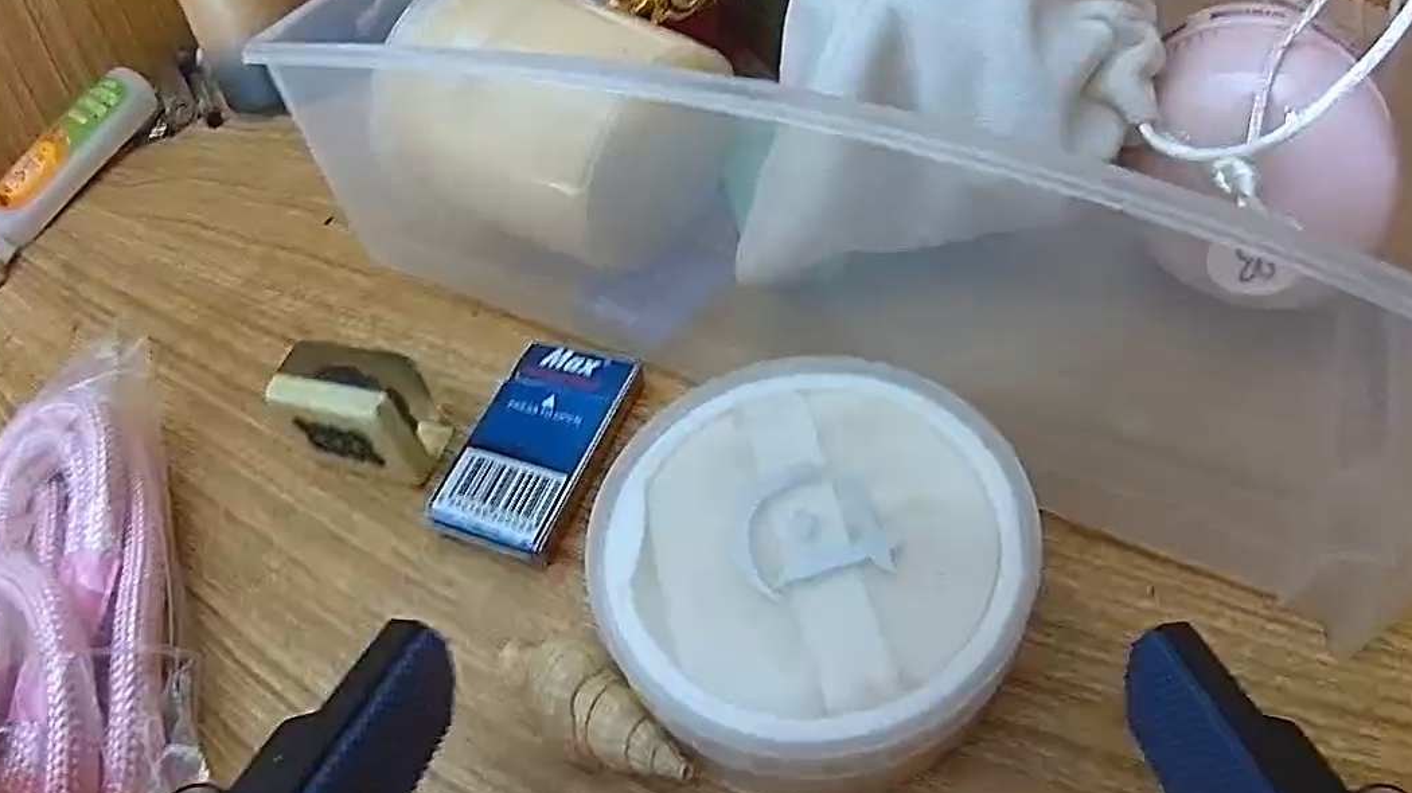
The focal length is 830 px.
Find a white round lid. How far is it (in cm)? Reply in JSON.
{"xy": [811, 563], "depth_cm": 11.1}
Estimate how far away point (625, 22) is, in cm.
16.2
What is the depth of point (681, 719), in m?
0.101
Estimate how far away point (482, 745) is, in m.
0.125
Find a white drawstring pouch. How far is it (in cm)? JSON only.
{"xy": [998, 4], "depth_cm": 11.9}
